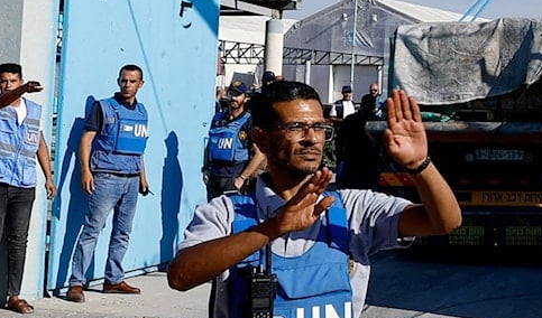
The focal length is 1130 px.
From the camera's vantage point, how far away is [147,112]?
9556 millimetres

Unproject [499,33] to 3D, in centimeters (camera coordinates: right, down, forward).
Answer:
(226, -125, 1106)

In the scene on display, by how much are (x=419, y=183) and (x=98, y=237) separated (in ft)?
21.2

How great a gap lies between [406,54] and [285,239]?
344 inches

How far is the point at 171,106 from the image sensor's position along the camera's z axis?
10331 mm

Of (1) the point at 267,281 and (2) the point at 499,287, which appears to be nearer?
(1) the point at 267,281

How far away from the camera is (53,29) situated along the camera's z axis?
28.5 ft

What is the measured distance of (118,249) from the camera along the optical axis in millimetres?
9219

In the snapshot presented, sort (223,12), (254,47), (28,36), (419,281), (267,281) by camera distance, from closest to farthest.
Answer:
(267,281)
(28,36)
(419,281)
(223,12)
(254,47)

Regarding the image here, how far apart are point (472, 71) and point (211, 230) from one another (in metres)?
8.52

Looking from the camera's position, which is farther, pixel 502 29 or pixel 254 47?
pixel 254 47

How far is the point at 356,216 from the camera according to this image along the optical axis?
3114 mm

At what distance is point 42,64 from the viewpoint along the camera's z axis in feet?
28.3

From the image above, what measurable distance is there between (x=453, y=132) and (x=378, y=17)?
88.8 ft

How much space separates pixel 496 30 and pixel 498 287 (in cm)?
271

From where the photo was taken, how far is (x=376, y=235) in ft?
10.1

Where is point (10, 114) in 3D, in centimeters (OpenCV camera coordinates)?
(-185, -32, 814)

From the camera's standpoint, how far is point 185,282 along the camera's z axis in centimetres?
288

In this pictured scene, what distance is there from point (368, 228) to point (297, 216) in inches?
18.7

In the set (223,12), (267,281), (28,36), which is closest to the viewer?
(267,281)

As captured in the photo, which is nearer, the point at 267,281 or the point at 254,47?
the point at 267,281

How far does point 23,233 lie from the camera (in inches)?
327

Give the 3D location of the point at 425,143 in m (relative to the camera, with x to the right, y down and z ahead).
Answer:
(0.39, -0.04, 2.81)
